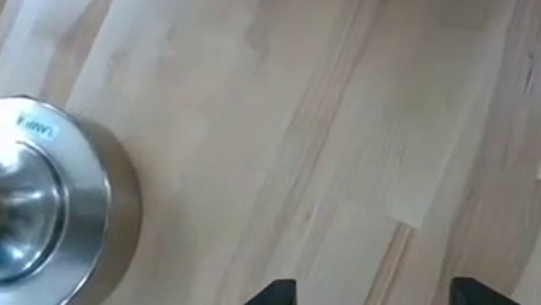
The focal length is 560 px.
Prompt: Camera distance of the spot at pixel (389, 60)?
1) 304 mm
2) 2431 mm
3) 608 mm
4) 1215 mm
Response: 1) 304 mm

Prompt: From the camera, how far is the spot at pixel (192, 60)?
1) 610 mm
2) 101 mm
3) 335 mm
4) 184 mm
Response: 3) 335 mm

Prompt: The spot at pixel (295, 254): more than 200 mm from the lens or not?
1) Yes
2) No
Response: 1) Yes

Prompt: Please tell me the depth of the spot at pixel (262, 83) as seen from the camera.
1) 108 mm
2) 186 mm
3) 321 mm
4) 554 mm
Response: 3) 321 mm

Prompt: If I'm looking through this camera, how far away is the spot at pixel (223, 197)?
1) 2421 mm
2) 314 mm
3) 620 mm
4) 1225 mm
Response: 2) 314 mm

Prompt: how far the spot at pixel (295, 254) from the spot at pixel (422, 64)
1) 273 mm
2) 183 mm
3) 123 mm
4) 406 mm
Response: 3) 123 mm

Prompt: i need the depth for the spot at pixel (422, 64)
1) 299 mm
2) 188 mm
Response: 1) 299 mm

